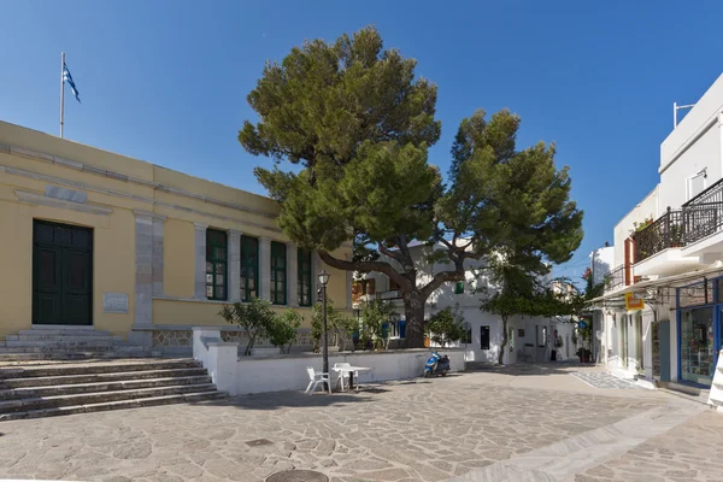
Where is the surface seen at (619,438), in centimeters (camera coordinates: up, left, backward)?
(-304, -398, -863)

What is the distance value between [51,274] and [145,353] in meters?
3.13

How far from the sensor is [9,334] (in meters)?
13.2

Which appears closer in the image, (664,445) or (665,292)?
(664,445)

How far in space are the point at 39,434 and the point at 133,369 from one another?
4191 millimetres

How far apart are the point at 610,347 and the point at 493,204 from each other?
9.18 metres

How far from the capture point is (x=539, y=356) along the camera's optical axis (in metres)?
31.8

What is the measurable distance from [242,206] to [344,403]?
9502 millimetres

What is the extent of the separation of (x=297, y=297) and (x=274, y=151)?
18.3 feet

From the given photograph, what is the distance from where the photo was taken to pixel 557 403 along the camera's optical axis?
40.8ft

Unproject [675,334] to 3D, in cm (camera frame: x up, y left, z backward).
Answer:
(-244, -821, -1465)

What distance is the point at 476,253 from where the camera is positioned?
2078cm

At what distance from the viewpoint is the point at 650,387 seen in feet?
51.8

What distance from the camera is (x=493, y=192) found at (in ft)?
64.3

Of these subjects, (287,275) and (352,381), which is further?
(287,275)

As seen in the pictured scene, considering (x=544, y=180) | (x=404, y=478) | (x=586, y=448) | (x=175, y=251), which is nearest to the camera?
(x=404, y=478)

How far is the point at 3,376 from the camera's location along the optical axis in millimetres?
10586

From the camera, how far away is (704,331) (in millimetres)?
13242

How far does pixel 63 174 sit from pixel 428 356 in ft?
41.8

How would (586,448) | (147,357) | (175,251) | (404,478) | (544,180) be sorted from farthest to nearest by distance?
(544,180), (175,251), (147,357), (586,448), (404,478)

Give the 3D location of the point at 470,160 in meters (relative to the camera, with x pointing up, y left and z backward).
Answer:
(2.86, -3.89, -20.00)

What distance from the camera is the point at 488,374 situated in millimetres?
20891

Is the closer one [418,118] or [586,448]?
[586,448]
